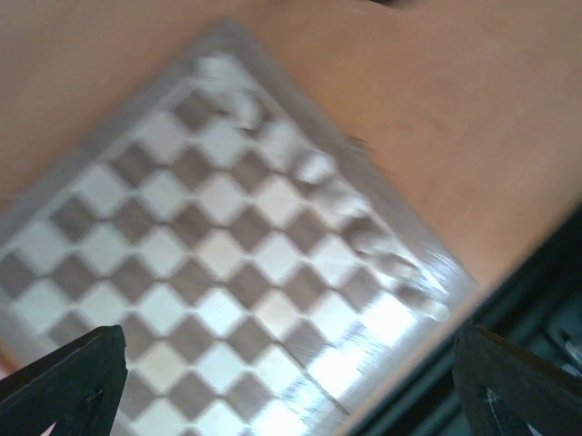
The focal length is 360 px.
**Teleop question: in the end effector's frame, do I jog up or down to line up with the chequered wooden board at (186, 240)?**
For pointing at the chequered wooden board at (186, 240), the required vertical shift in the gripper frame is down.

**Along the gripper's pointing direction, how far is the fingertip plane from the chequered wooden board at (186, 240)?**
Only counting the approach direction, the chequered wooden board at (186, 240) is forward of the fingertip plane by 6.3 inches.

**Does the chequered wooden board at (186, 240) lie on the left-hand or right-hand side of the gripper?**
The chequered wooden board at (186, 240) is positioned to the gripper's left.

